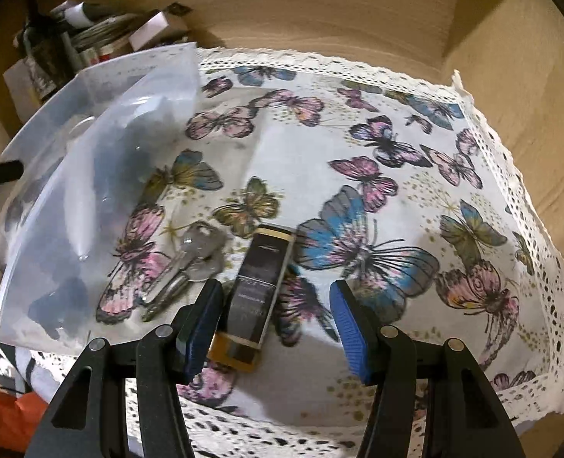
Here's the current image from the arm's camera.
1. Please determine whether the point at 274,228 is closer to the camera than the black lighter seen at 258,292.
no
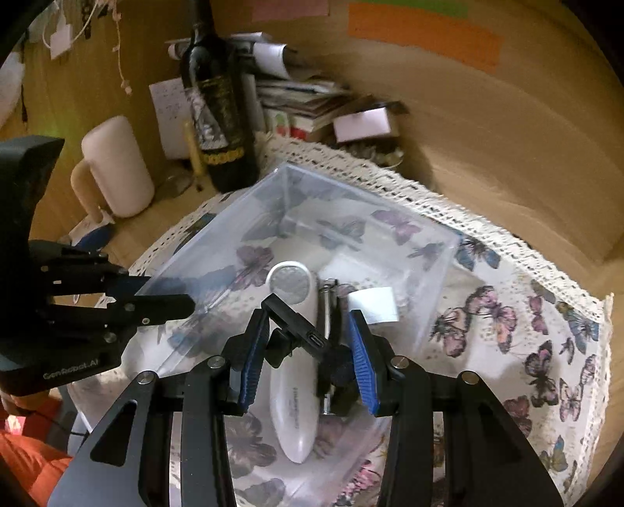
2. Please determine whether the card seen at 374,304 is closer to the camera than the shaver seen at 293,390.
no
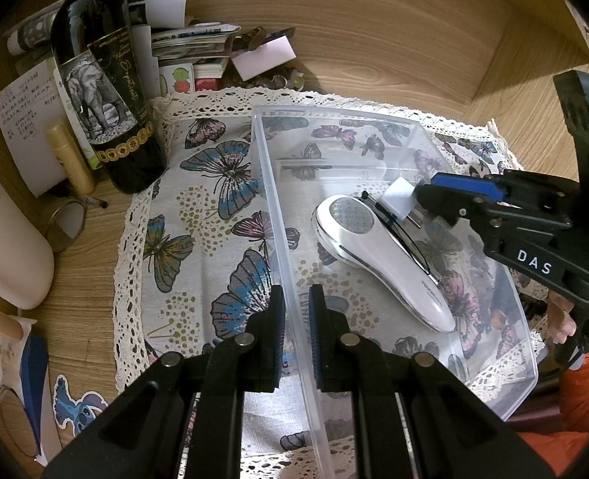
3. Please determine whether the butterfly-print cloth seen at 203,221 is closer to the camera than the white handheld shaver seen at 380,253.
no
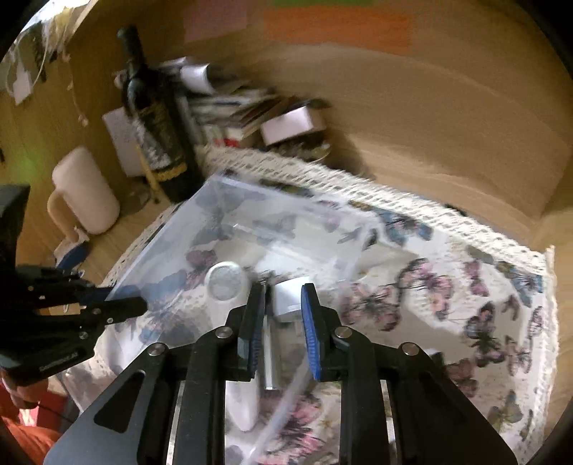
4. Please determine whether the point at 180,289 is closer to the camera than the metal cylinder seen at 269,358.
no
